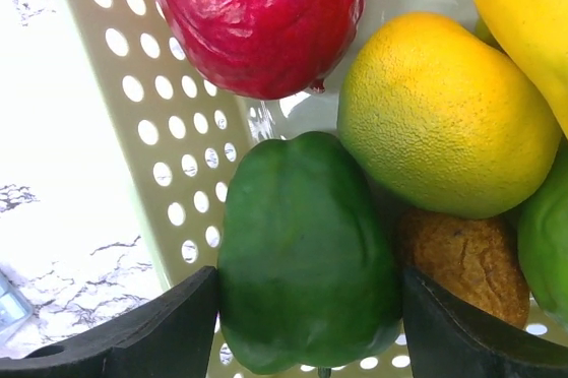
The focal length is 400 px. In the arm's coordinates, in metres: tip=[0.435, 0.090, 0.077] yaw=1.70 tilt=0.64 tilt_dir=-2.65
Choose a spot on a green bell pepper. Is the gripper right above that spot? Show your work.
Green bell pepper: at (310, 274)
Spot straight below the gripper: (311, 274)
Gap right in the picture ≈ 0.007 m
Gap up in the picture ≈ 0.010 m
Picture right, in the arm's axes = (cos(yaw), sin(yaw)) = (cos(1.70), sin(1.70)) = (-0.129, 0.992)
Picture up, in the arm's axes = (-sin(yaw), cos(yaw)) = (-0.992, -0.129)
Move = gap right · picture right + gap up · picture up = 0.007 · (-0.129, 0.992) + 0.010 · (-0.992, -0.129) = (-0.011, 0.006) m
Target = tip + move = (0.435, 0.090) + (-0.011, 0.006) = (0.424, 0.096) m
Length of the move = √((-0.011)² + 0.006²) = 0.013 m
Lined up (within 0.02 m)? 0.013 < 0.02, so yes
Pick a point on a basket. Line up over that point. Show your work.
Basket: at (184, 132)
Spot straight below the gripper: (311, 274)
Gap right in the picture ≈ -0.051 m
Gap up in the picture ≈ 0.052 m
Picture right, in the arm's axes = (cos(yaw), sin(yaw)) = (cos(1.70), sin(1.70)) = (-0.129, 0.992)
Picture up, in the arm's axes = (-sin(yaw), cos(yaw)) = (-0.992, -0.129)
Move = gap right · picture right + gap up · picture up = -0.051 · (-0.129, 0.992) + 0.052 · (-0.992, -0.129) = (-0.045, -0.057) m
Target = tip + move = (0.435, 0.090) + (-0.045, -0.057) = (0.390, 0.033) m
Length of the move = √((-0.045)² + (-0.057)²) = 0.073 m
Already lined up (within 0.02 m)? 0.073 ≥ 0.02, so no
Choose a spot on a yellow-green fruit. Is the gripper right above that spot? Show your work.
Yellow-green fruit: at (448, 125)
Spot straight below the gripper: (311, 274)
Gap right in the picture ≈ 0.046 m
Gap up in the picture ≈ 0.056 m
Picture right, in the arm's axes = (cos(yaw), sin(yaw)) = (cos(1.70), sin(1.70)) = (-0.129, 0.992)
Picture up, in the arm's axes = (-sin(yaw), cos(yaw)) = (-0.992, -0.129)
Move = gap right · picture right + gap up · picture up = 0.046 · (-0.129, 0.992) + 0.056 · (-0.992, -0.129) = (-0.061, 0.038) m
Target = tip + move = (0.435, 0.090) + (-0.061, 0.038) = (0.374, 0.128) m
Length of the move = √((-0.061)² + 0.038²) = 0.072 m
Lined up (within 0.02 m)? 0.072 ≥ 0.02, so no
